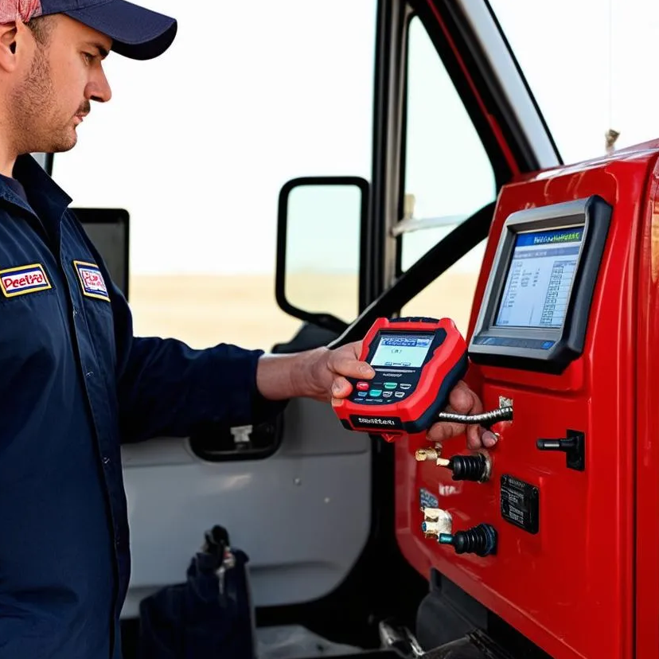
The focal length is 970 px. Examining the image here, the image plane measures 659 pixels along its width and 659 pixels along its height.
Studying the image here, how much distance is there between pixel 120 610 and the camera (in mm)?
1530

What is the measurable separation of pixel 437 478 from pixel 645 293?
0.64m

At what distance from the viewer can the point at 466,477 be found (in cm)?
155

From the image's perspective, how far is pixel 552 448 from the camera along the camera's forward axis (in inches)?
52.6

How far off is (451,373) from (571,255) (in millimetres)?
243

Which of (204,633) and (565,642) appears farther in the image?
(204,633)

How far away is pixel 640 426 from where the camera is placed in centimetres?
128

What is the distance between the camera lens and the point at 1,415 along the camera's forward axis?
1312 millimetres

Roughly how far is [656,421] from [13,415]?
2.78 feet

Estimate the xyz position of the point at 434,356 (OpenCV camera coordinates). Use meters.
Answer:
(0.16, 0.04, 1.45)

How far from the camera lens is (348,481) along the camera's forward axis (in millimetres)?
2818

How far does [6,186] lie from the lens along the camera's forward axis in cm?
139

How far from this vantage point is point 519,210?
5.27ft

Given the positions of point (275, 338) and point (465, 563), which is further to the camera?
point (275, 338)

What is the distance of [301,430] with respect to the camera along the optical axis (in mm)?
2776

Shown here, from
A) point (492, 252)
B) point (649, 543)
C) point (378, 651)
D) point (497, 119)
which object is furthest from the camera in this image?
point (378, 651)

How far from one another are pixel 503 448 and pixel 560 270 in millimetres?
312

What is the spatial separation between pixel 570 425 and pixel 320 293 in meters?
1.53

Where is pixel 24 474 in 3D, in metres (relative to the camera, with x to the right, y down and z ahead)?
(-0.42, 0.20, 1.33)

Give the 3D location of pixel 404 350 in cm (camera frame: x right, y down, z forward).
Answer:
(12, 3, 151)

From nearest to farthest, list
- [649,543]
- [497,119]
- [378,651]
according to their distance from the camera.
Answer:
1. [649,543]
2. [497,119]
3. [378,651]

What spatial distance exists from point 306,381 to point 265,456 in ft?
3.36

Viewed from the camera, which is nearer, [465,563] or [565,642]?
[565,642]
